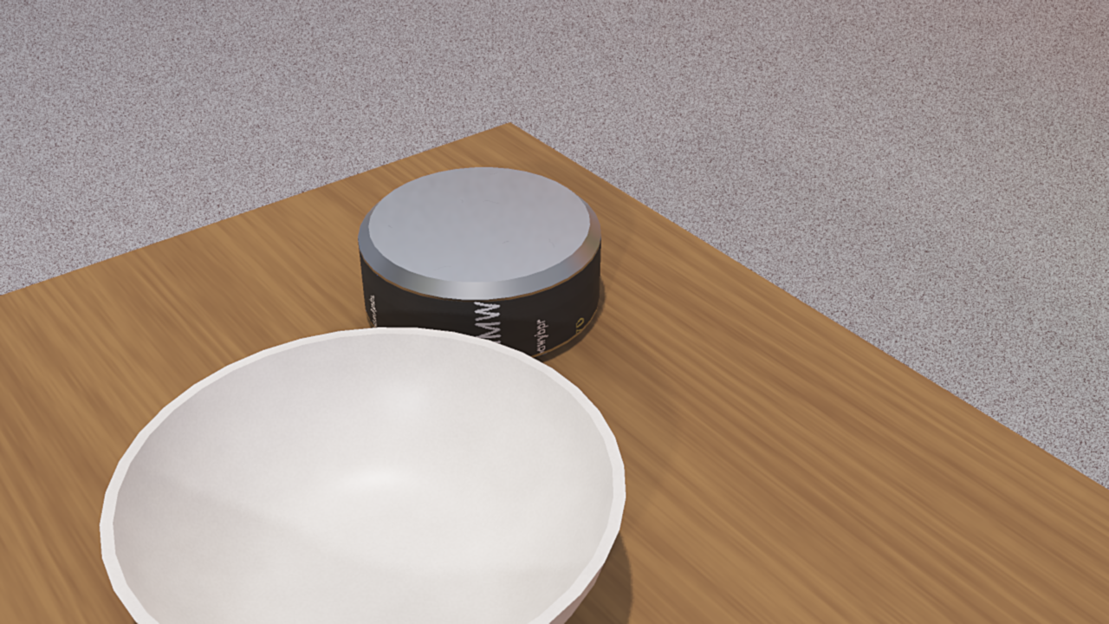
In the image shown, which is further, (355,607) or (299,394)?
(299,394)

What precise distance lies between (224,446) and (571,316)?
0.127m

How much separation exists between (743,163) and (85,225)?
0.933 meters

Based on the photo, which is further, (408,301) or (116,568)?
(408,301)

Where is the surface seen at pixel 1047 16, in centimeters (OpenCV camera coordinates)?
(91.5, -54.7, 228.4)

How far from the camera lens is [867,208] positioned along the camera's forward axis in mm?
1714

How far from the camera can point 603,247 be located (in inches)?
18.95

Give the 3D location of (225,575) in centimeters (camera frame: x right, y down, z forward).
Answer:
(-8.8, 7.1, 33.1)

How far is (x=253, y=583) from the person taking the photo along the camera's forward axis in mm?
334

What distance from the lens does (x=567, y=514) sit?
1.097ft

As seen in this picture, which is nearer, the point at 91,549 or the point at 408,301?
the point at 91,549

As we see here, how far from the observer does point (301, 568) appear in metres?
0.339

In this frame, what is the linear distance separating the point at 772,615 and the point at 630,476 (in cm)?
6.5

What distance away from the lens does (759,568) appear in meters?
0.345

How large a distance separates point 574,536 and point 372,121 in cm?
166.2

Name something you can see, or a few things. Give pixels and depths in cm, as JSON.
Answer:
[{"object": "can", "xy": [483, 258], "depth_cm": 41.0}]

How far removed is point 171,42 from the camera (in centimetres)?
216.9

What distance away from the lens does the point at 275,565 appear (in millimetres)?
340
